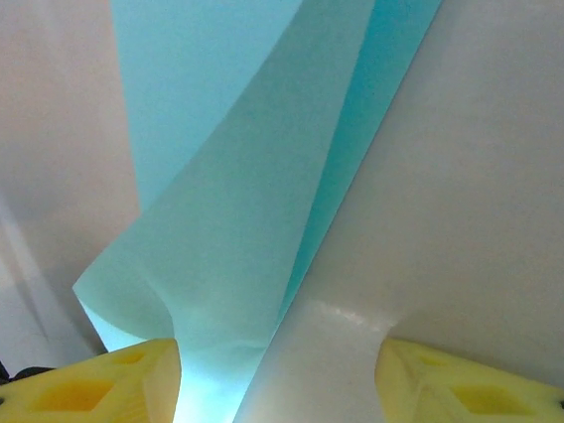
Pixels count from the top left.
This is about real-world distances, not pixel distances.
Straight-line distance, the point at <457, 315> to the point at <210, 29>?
Around 8.5 cm.

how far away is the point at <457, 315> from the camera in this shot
Maybe 8.1 cm.

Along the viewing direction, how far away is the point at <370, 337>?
Depth: 9.4 cm.

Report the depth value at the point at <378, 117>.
Depth: 7.8 cm.

